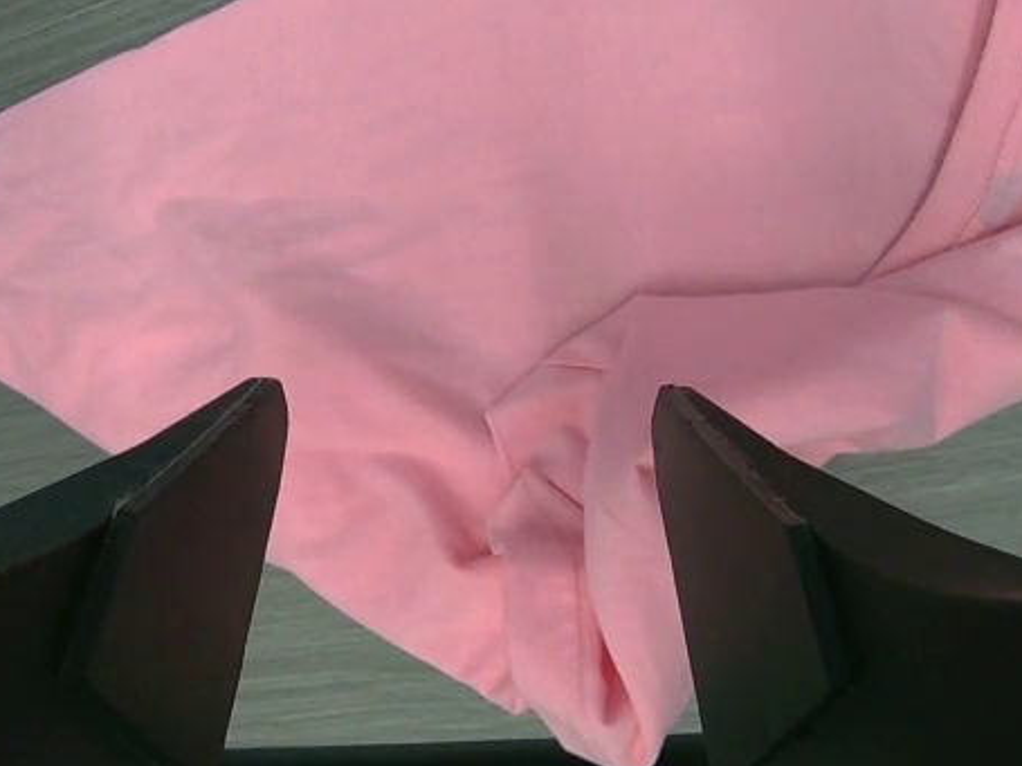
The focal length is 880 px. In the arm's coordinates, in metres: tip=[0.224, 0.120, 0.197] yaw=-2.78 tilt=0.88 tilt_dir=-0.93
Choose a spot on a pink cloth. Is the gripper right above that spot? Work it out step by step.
Pink cloth: pixel (782, 102)
Spot straight below the gripper: (618, 340)
Error right in the picture ≈ 0.051 m
Error up in the picture ≈ 0.082 m
Picture right, in the arm's axes = (cos(yaw), sin(yaw)) = (cos(-2.78), sin(-2.78)) = (-0.935, -0.354)
Picture up, in the arm's axes = (-sin(yaw), cos(yaw)) = (0.354, -0.935)
Move = error right * picture right + error up * picture up = 0.051 * (-0.935, -0.354) + 0.082 * (0.354, -0.935) = (-0.019, -0.095) m
New position = tip + move = (0.224, 0.120) + (-0.019, -0.095) = (0.205, 0.025) m
Length of the move = sqrt((-0.019)^2 + (-0.095)^2) = 0.097 m
Lined up (within 0.02 m)? 0.097 >= 0.02, so no
